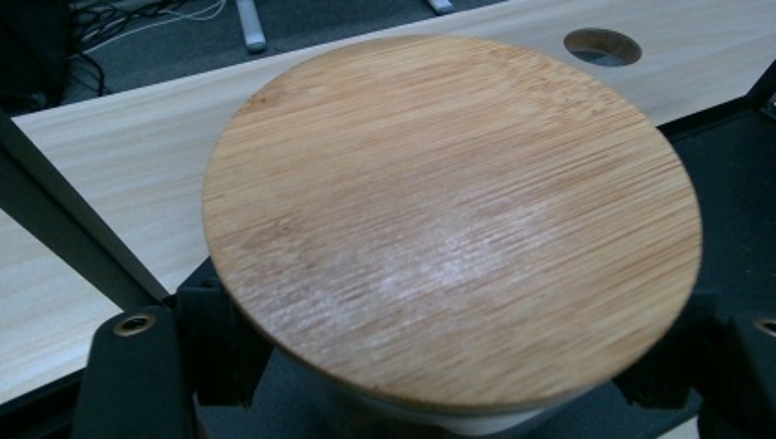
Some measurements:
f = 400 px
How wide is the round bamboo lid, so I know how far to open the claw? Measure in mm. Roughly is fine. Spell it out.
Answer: Fifty-six millimetres
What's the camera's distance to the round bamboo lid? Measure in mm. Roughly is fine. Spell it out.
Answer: Forty-four millimetres
